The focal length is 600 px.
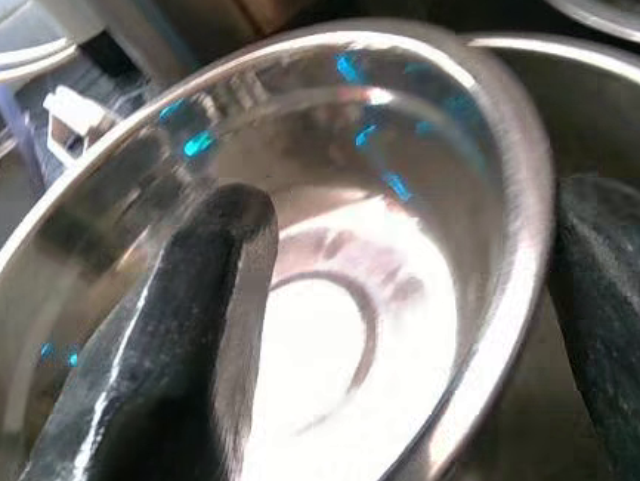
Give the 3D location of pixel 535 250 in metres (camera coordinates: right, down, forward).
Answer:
(0.029, 0.001, 0.078)

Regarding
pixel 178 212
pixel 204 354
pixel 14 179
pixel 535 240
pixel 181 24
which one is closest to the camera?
pixel 204 354

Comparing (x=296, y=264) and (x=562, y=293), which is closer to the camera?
(x=562, y=293)

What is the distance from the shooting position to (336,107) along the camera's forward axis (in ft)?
0.474

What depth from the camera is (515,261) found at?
0.079 metres

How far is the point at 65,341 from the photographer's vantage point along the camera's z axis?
0.156 meters

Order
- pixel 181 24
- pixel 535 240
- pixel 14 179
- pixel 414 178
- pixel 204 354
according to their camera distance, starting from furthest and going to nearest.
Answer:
pixel 14 179
pixel 181 24
pixel 414 178
pixel 535 240
pixel 204 354

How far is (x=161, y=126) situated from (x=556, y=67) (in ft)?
0.335

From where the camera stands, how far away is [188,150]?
16.1cm

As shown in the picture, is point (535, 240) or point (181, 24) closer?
point (535, 240)

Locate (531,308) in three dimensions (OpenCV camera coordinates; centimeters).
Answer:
(2.6, 0.8, 7.2)

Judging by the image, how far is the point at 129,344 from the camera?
0.062m

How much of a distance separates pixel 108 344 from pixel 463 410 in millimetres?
41

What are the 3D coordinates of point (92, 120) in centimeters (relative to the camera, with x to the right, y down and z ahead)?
(-11.2, -5.9, 27.8)

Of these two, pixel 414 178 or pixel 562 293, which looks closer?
pixel 562 293

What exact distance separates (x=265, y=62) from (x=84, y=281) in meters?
0.079

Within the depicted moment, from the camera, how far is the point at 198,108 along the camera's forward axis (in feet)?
0.511

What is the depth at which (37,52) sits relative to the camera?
15.05 inches

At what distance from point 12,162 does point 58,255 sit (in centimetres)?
28.6

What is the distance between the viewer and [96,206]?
0.162m

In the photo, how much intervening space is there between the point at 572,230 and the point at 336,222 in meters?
0.083

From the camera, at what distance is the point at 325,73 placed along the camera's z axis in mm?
141
